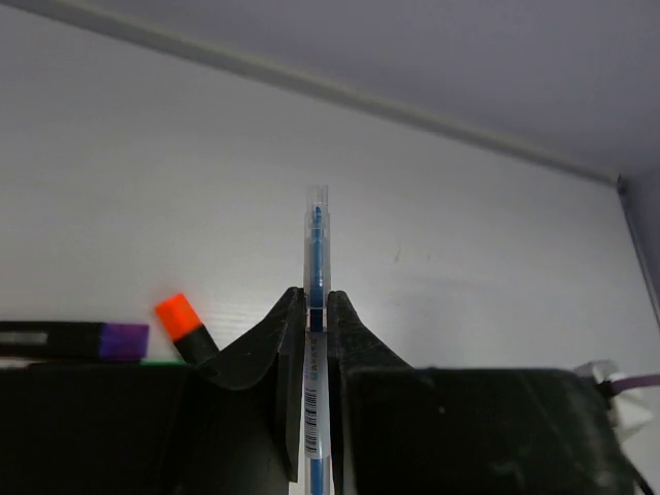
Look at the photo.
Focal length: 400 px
Looking at this photo, is the spot at <465, 83> or the spot at <34, 242> farther from where the picture was taken? Answer in a sentence. -> Between the spot at <34, 242> and the spot at <465, 83>, the one that lies farther from the camera is the spot at <465, 83>.
Looking at this photo, is the spot at <521, 286> or the spot at <540, 117> farther from where the picture was taken? Answer in a sentence. -> Between the spot at <540, 117> and the spot at <521, 286>, the one that lies farther from the camera is the spot at <540, 117>.
Looking at this photo, is the spot at <482, 25> or the spot at <208, 240> farther from where the picture was taken? Answer in a sentence. -> Between the spot at <208, 240> and the spot at <482, 25>, the one that lies farther from the camera is the spot at <482, 25>.
For this image, determine the depth of the spot at <605, 251>. (in inches) Answer in a sentence. -> The camera sees the spot at <605, 251> at a depth of 23.7in.
